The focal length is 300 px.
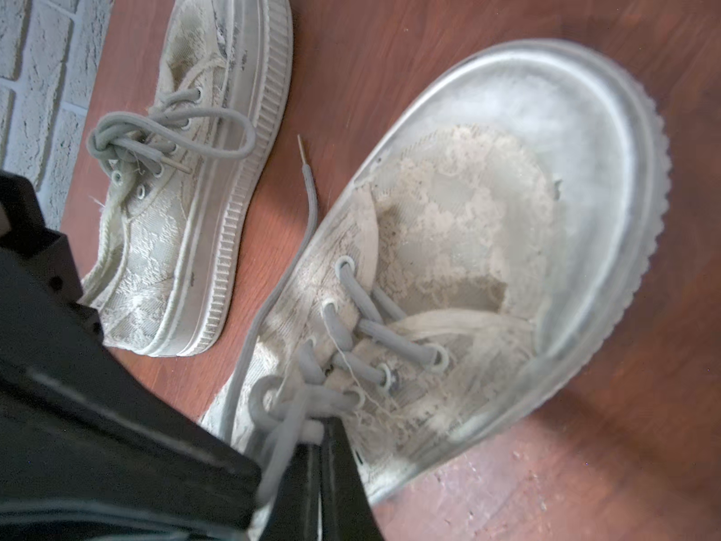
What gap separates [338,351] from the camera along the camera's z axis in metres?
0.101

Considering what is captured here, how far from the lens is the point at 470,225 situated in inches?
3.80

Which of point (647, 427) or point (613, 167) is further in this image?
point (647, 427)

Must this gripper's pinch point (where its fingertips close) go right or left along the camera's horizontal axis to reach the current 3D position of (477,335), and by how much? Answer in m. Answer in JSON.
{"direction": "right", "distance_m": 0.044}

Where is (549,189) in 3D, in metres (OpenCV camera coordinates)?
(0.046, -0.019, 0.082)

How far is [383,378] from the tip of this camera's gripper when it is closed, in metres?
0.026

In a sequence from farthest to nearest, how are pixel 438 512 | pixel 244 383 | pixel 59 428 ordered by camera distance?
pixel 438 512
pixel 244 383
pixel 59 428

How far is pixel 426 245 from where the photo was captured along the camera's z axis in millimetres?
102

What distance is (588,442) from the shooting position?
0.117 metres

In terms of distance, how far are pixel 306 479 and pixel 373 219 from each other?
0.237ft

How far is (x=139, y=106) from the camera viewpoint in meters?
0.290

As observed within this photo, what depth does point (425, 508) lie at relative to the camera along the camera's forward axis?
5.58 inches

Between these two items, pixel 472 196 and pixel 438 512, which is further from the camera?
pixel 438 512

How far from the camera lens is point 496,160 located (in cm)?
9.0

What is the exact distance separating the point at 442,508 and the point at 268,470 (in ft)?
0.323

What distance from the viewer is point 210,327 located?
197 millimetres

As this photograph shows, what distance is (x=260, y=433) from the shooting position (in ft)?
0.282

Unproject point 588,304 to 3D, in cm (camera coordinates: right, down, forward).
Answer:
(5.2, 0.7, 7.8)

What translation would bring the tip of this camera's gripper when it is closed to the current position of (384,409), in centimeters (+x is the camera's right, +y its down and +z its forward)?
(1.9, -0.9, 0.2)

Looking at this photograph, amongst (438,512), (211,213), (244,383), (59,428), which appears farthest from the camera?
(211,213)

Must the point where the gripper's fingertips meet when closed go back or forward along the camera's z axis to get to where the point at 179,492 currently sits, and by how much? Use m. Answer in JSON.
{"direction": "back", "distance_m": 0.032}

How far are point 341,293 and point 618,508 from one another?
4.43 inches

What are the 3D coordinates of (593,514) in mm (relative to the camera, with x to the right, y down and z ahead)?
(78, 77, 117)

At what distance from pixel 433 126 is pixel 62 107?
0.603 meters

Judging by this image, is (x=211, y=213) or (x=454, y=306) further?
(x=211, y=213)

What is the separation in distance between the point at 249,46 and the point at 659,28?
0.557 ft

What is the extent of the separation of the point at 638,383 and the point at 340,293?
10.0 cm
